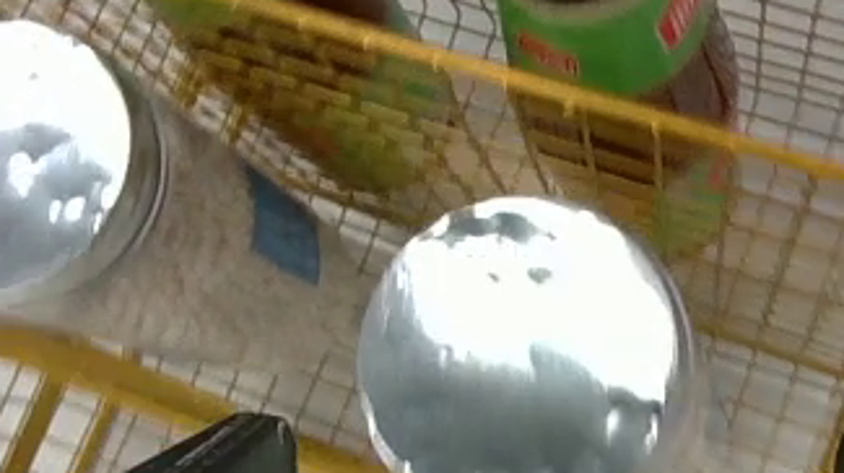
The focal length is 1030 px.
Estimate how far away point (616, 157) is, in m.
0.219
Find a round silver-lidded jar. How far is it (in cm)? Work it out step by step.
Location: (525, 362)
Endpoints: (364, 406), (689, 324)
Apparent size = √((689 - 364)² + (406 - 324)²) = 335 px
Actual size ≈ 5.7 cm
Depth = focal length × actual size / apparent size = 1030 × 5.7 / 335 = 17.5 cm
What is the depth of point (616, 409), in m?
0.168
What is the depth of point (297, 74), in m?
0.235
